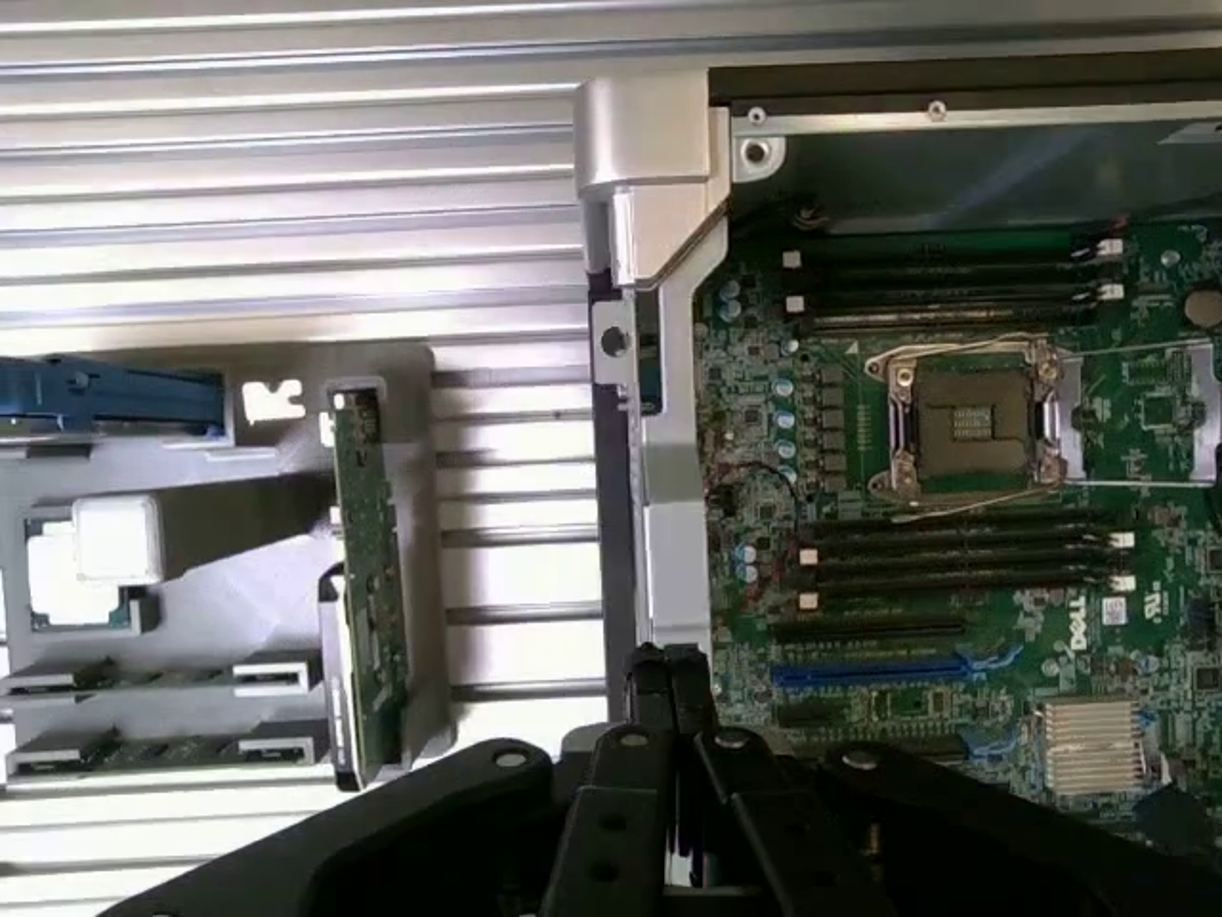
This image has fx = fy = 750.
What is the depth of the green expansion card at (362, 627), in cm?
31.5
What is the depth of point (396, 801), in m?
0.090
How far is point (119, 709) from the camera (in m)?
0.370
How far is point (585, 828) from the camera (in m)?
0.083
